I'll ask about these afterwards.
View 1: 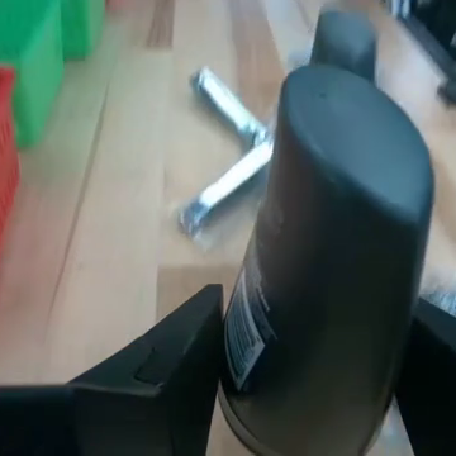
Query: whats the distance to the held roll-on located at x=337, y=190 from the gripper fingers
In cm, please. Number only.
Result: 5.6
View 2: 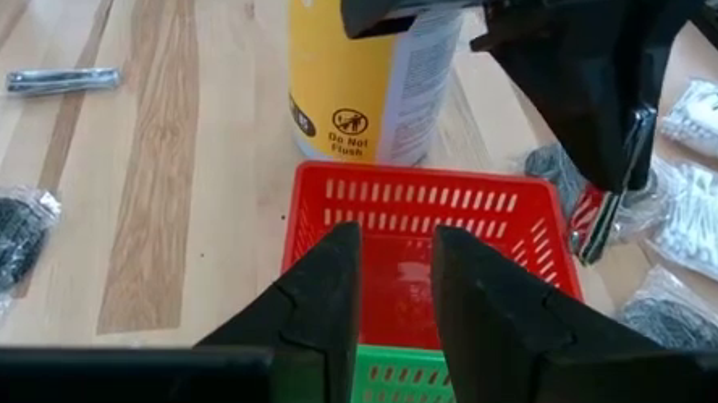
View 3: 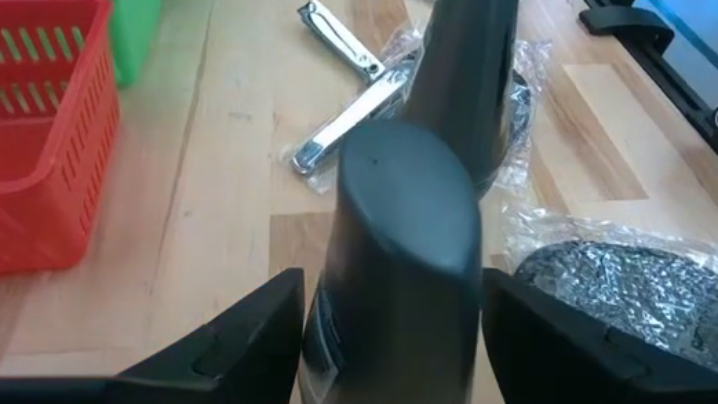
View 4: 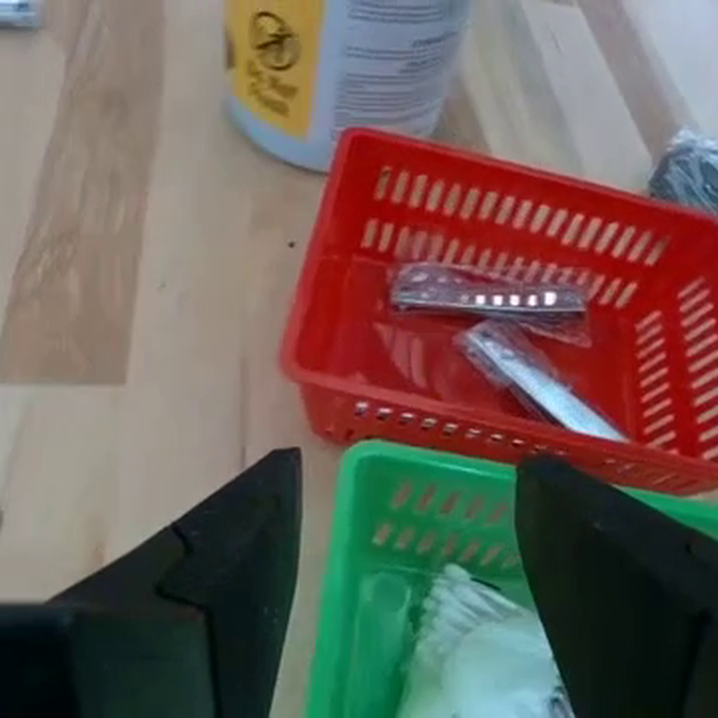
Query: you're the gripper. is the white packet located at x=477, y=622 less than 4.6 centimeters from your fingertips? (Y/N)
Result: N
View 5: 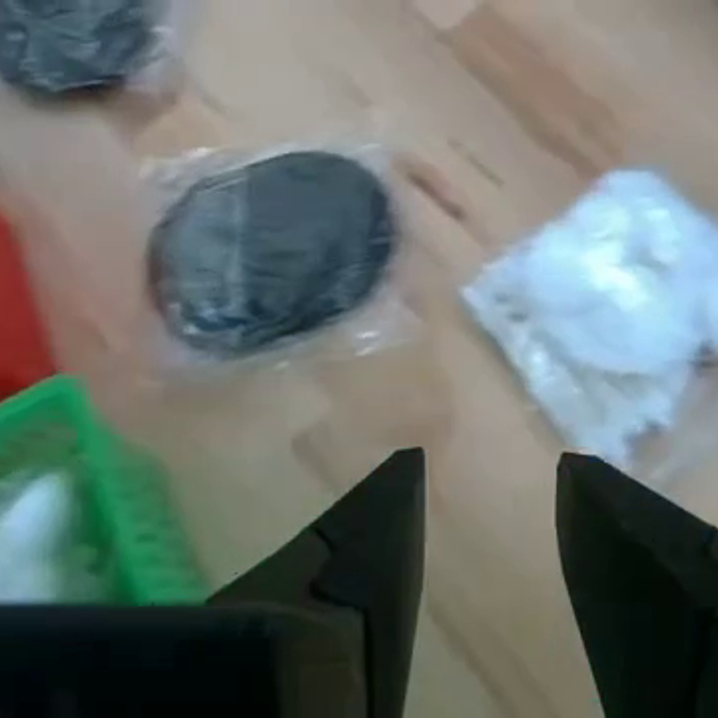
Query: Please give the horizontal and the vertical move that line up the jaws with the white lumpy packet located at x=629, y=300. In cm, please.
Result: 5.0 right, 0.4 up
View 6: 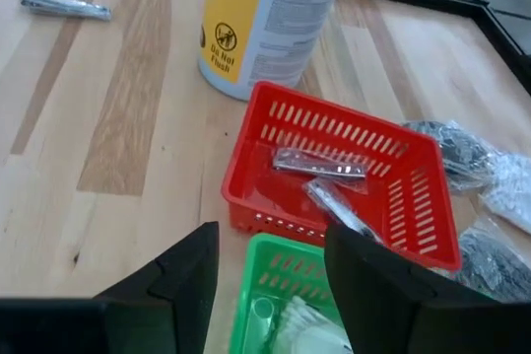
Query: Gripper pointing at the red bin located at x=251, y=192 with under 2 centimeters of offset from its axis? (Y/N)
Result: N
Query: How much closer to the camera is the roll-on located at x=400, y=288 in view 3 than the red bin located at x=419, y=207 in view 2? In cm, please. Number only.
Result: 26.3
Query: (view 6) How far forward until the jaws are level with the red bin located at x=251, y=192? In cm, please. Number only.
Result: 13.9
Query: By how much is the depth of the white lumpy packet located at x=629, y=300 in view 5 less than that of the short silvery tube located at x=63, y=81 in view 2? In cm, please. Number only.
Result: 21.6
